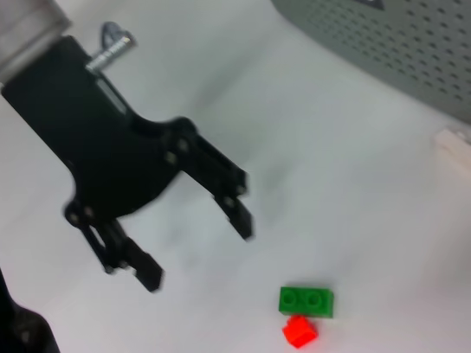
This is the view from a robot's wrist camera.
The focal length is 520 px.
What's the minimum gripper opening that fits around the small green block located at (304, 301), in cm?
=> approximately 1.6 cm
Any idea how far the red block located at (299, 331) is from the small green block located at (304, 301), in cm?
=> approximately 1.9 cm
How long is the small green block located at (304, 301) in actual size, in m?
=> approximately 0.032 m
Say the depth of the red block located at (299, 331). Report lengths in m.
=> approximately 0.315 m
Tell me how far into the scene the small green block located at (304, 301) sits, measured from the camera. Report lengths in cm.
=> approximately 32.5 cm
